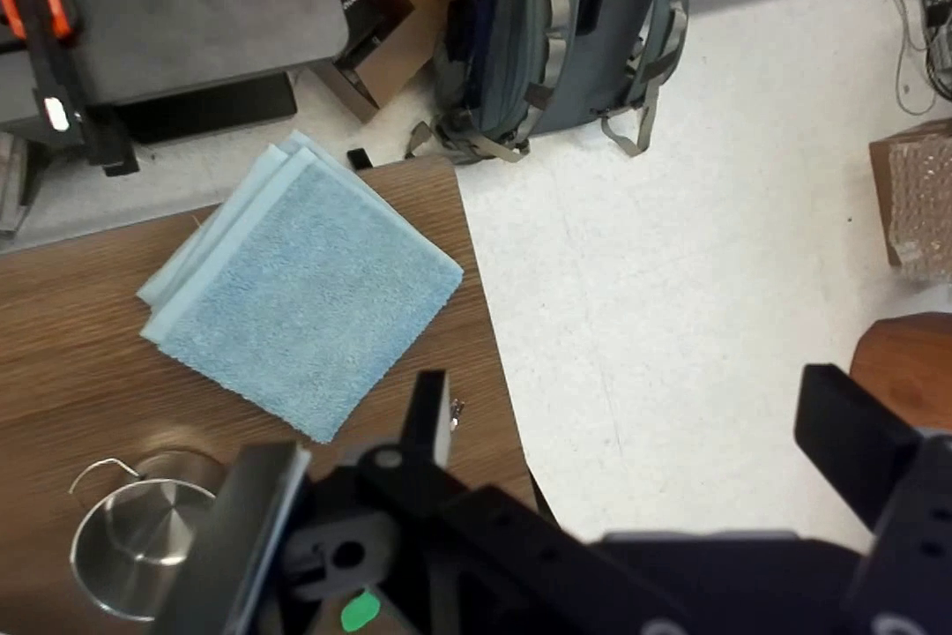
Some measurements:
Before I do anything, I need to know how wide the blue towel seen at [321, 285] is.
1: 71 mm
2: 148 mm
=> 2
Depth reading at the blue towel seen at [321, 285]?
1: 128 mm
2: 246 mm
3: 67 mm
4: 471 mm
=> 4
